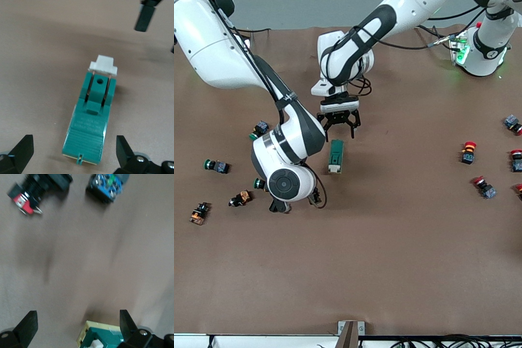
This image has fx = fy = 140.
I need to center on the switch @ (91, 123). Shift left or right?
=> right
I want to know how far the switch @ (91, 123) is from the camera. Report lengths in cm.
=> 17
For the gripper to line up with the switch @ (91, 123), what vertical move in the gripper's frame is needed in cm? Positive means down.
=> -2
